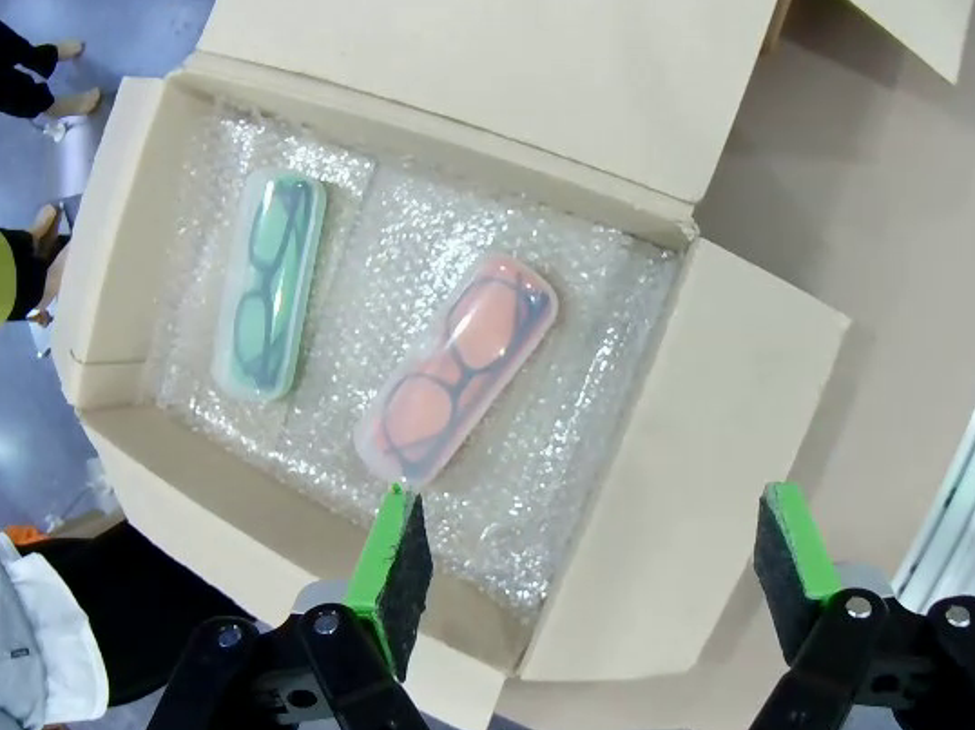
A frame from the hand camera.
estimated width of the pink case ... 5.9 cm.
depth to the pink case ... 42.7 cm.
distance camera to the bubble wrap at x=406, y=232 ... 43.2 cm.
